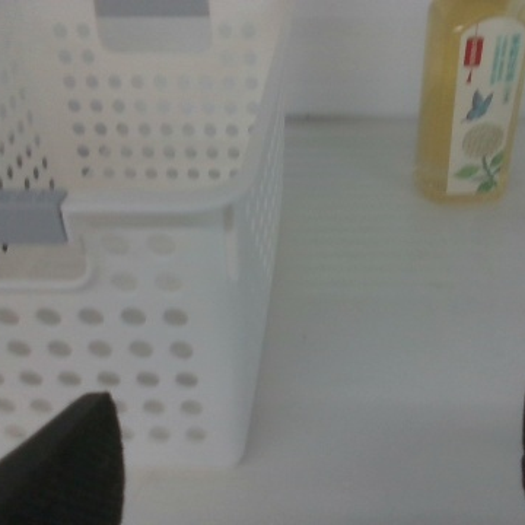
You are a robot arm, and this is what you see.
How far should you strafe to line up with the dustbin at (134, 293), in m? left: 0.06 metres
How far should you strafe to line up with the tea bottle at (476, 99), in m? right: 0.11 metres
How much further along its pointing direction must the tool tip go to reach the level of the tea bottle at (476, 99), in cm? 34 centimetres
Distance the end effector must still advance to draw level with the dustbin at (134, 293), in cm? 10 centimetres
